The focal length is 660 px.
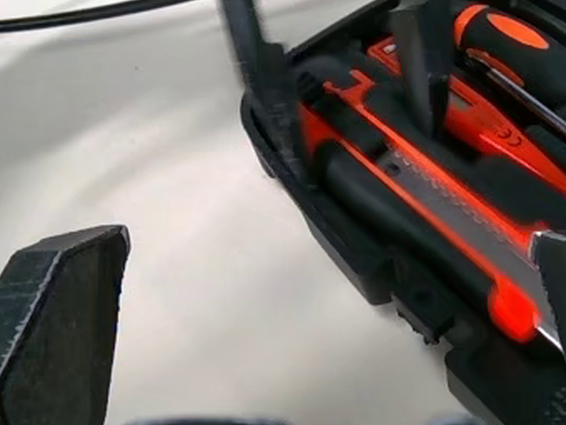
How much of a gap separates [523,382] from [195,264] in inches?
4.77

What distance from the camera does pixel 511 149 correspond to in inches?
9.03

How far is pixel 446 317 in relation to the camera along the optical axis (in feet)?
0.634

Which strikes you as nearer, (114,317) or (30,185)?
(114,317)

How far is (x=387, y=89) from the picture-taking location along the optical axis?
24.7 cm

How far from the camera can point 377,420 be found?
200 mm

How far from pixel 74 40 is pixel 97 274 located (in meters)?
0.282

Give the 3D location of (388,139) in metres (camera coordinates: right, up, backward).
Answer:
(0.036, 0.025, -0.230)

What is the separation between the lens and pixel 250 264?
243 mm

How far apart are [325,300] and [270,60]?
8.3 cm

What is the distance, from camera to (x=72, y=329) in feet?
0.246

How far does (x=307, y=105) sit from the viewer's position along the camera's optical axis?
0.807ft

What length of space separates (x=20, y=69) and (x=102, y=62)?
4.4cm

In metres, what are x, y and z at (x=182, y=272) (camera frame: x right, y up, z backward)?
(-0.037, -0.022, -0.245)

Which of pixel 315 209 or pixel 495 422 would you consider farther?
pixel 315 209

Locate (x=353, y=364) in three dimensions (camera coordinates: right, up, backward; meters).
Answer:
(0.023, -0.048, -0.213)

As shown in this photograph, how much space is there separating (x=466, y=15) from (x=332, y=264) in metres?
0.121

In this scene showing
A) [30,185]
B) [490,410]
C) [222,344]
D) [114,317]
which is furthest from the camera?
[30,185]

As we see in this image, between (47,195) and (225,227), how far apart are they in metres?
0.081

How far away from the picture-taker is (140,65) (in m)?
0.319

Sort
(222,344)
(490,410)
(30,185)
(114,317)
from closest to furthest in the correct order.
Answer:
(114,317)
(490,410)
(222,344)
(30,185)

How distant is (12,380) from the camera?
0.198 ft

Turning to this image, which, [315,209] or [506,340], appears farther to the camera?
[315,209]
